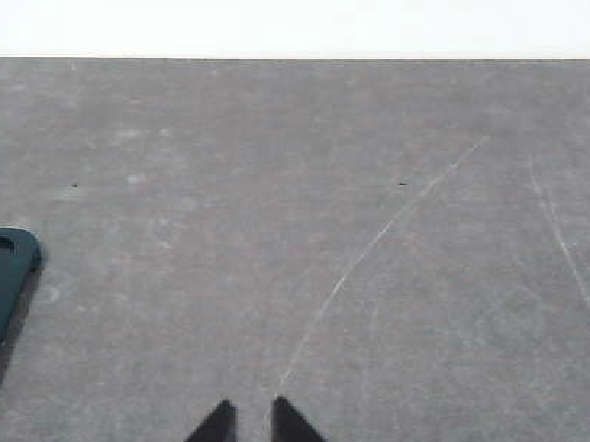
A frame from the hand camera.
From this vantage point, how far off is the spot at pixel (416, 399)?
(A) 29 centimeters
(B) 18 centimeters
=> (A)
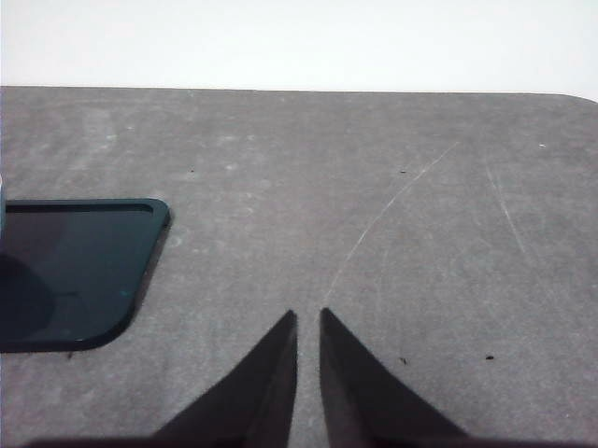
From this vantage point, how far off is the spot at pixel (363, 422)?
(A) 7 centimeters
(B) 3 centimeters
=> (A)
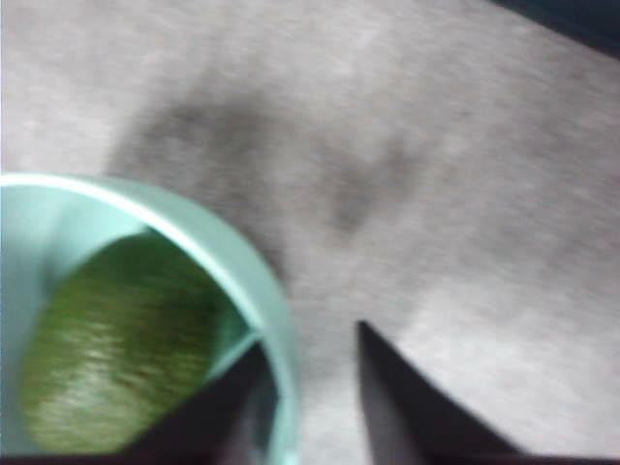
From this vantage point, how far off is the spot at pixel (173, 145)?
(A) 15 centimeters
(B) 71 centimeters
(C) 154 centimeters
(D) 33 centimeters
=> (A)
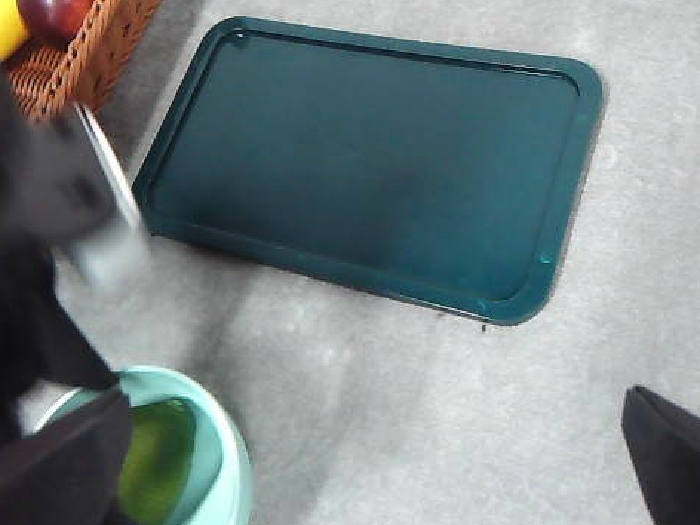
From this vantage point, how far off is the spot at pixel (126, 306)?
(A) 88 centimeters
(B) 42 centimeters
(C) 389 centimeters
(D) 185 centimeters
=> (B)
